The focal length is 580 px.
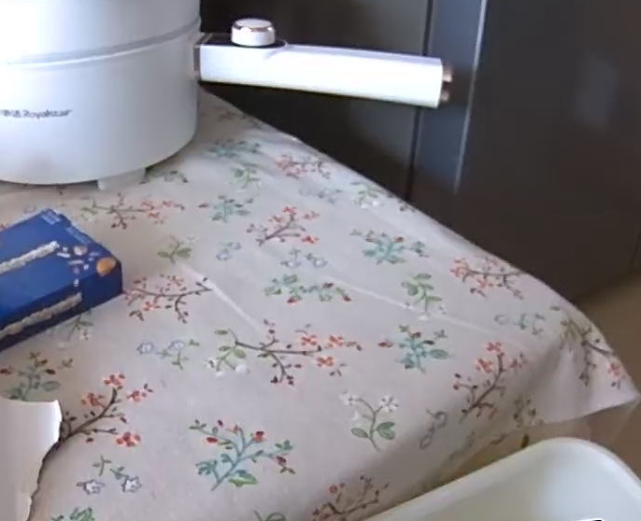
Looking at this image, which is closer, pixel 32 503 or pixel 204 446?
pixel 32 503

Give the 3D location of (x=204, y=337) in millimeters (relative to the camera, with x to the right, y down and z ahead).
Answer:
(-68, 45, 380)

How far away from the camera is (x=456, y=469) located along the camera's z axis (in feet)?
1.212

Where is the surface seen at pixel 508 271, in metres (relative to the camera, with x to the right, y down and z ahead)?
(0.137, 0.006, 0.467)

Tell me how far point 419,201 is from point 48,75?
399mm

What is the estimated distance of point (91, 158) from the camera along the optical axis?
501 millimetres

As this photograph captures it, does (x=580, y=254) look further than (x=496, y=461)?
Yes

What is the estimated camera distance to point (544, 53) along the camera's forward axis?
63.1 centimetres

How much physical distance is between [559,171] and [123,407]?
598mm

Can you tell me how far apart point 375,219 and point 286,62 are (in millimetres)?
150

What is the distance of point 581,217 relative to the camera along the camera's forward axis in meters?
0.826

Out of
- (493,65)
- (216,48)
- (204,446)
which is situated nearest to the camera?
(204,446)

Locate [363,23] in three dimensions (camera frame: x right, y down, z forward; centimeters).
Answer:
(5.0, -26.0, 69.0)

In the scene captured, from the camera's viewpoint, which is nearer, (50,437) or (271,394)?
(50,437)

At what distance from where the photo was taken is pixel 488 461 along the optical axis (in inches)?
15.40

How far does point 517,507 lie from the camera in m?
0.396

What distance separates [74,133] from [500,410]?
371 millimetres

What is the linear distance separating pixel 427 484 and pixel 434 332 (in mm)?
93

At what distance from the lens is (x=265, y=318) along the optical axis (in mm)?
399

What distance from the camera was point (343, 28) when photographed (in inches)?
28.33

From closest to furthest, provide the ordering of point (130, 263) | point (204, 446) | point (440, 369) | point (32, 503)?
1. point (32, 503)
2. point (204, 446)
3. point (440, 369)
4. point (130, 263)

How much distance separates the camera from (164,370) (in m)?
0.356

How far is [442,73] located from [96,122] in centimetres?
28.0
